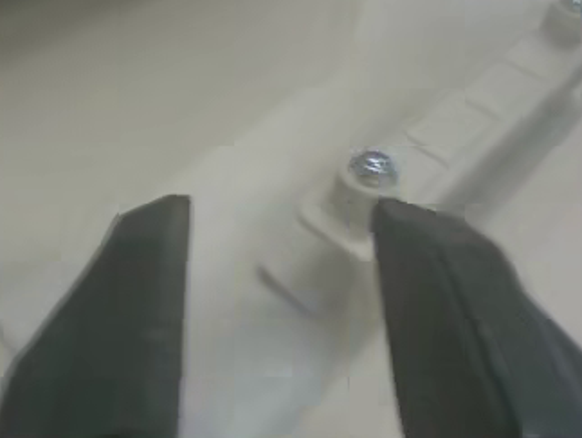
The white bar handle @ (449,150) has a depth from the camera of 6.3 inches.
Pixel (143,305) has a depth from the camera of 2.8 inches.
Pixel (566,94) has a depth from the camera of 7.9 inches.
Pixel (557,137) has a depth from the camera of 7.5 inches.
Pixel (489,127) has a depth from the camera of 6.7 inches.
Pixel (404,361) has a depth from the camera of 3.2 inches.
